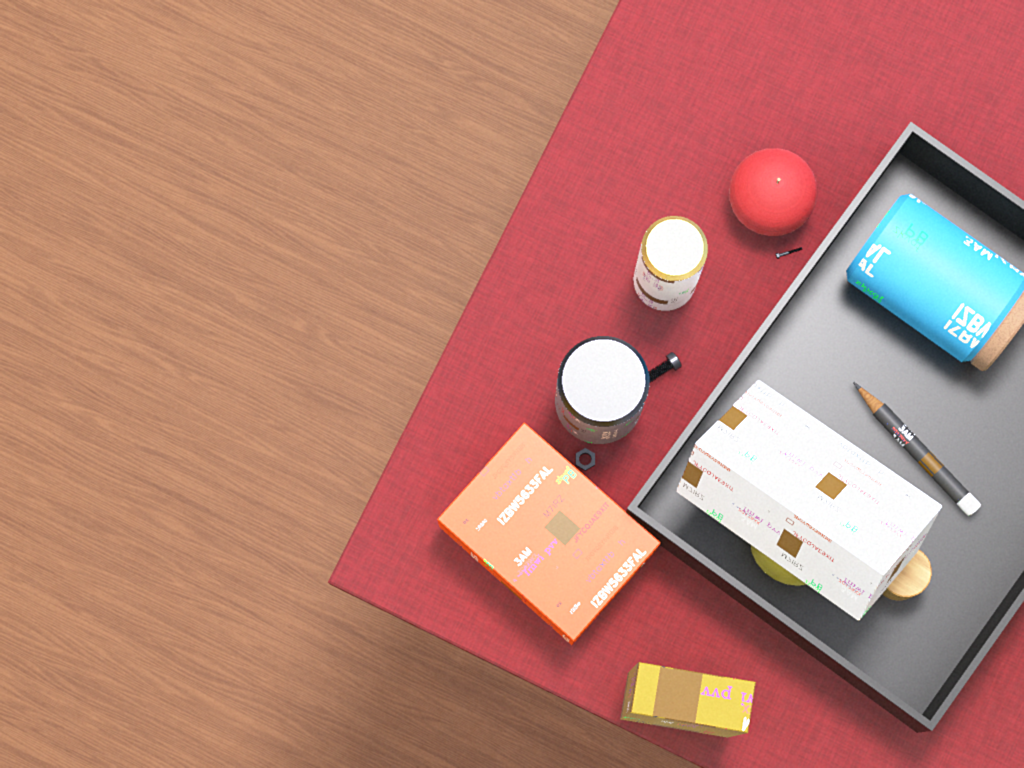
How far away does the can at pixel 601,389 sit from the point where this was shot?
[a] 76 centimetres
[b] 122 centimetres
[c] 198 centimetres
c

Calculate the distance from the can at pixel 601,389 to the marker at pixel 920,453.
[a] 29 centimetres
[b] 4 centimetres
[c] 15 centimetres
[d] 8 centimetres
a

Is the gap between the camera and the jar at pixel 941,282 smaller than 80 centimetres?
[a] Yes
[b] No
b

Camera-to-spot at 931,246 range?
[a] 291 centimetres
[b] 202 centimetres
b

Tell me which of the spot at 411,153 and the marker at pixel 920,453 is more distant from the lens.
[a] the marker at pixel 920,453
[b] the spot at 411,153
b

Give the depth of the spot at 794,388 relative to the camera.
[a] 209 centimetres
[b] 326 centimetres
[c] 134 centimetres
[d] 86 centimetres
a

